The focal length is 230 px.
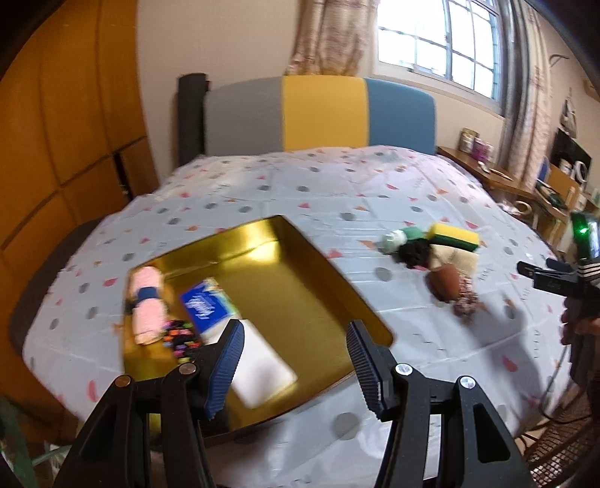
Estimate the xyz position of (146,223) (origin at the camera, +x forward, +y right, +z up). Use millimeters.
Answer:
(499, -383, 101)

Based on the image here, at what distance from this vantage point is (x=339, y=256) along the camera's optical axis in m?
0.373

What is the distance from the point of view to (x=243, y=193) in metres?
0.563

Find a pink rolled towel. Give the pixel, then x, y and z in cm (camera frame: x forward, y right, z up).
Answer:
(146, 303), at (26.0, -19.8, -5.5)

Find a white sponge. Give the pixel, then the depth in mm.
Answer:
(262, 369), 219 mm

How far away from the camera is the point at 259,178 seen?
0.624 m

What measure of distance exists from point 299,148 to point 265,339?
0.901m

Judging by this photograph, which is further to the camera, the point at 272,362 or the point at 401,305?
the point at 401,305

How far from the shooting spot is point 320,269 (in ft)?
1.029

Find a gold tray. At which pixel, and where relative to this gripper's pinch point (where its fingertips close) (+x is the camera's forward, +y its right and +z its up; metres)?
[296, 277], offset (0.211, 0.002, 0.012)

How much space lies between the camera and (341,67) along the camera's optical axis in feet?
2.624

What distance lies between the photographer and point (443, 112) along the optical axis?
0.981 metres

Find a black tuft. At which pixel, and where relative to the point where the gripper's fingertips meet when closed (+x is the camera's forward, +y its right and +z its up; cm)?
(412, 252), offset (21.1, 19.2, 5.0)

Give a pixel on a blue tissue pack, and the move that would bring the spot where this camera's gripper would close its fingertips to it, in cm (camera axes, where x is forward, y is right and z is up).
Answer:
[204,307], offset (13.6, -11.1, -2.1)

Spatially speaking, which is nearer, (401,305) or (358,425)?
(358,425)

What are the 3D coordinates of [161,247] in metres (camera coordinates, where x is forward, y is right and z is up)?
(0.417, -0.273, 0.031)

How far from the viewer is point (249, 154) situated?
0.956m

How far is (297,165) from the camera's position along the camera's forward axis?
2.247ft

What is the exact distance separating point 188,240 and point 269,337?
0.278 metres

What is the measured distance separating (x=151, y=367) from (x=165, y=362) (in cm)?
2.2

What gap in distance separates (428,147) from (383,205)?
71.7 cm

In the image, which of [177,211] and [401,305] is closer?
[401,305]
